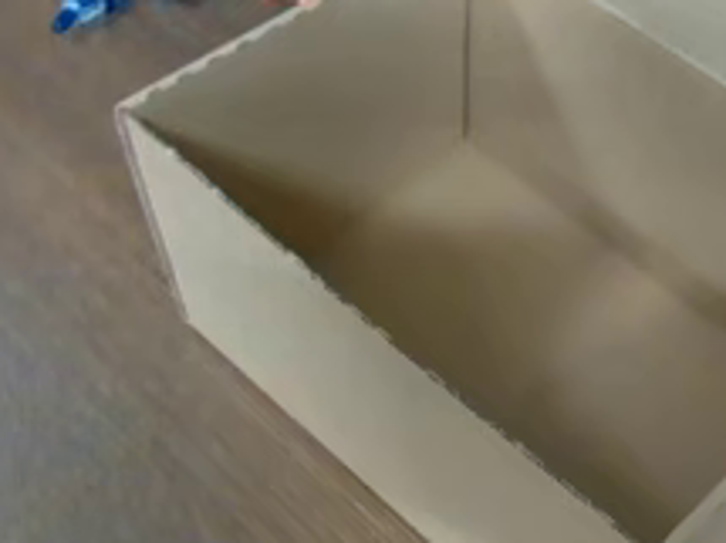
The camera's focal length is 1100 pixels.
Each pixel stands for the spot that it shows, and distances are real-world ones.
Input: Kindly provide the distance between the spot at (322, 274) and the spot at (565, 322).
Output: ~8.9 centimeters
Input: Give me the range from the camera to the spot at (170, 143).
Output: Estimated at 33.4 centimeters.
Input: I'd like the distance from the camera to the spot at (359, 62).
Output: The depth is 37.0 centimeters.
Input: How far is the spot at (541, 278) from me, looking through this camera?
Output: Roughly 39.9 centimeters from the viewpoint.
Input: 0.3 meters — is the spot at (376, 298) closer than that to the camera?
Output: nope
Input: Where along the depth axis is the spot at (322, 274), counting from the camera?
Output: Roughly 40.8 centimeters from the viewpoint.
